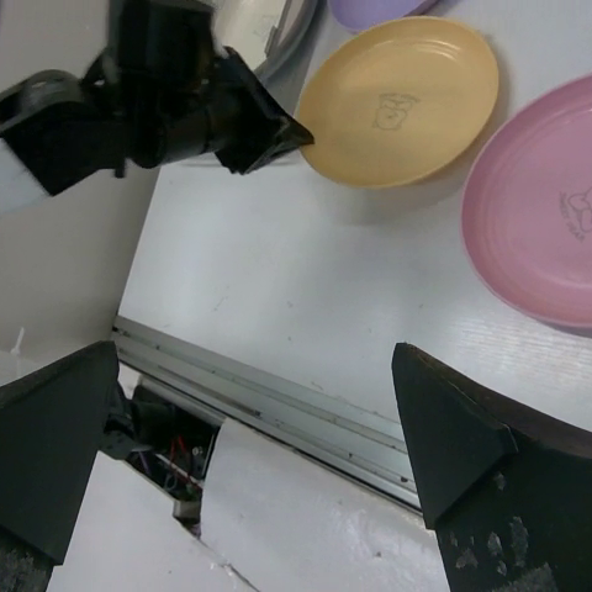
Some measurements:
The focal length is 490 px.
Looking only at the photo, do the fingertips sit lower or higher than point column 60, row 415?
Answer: higher
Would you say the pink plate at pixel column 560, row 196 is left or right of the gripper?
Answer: right
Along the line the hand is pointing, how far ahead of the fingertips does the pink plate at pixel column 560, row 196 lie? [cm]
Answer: 22.5
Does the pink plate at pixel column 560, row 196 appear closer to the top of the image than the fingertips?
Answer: yes
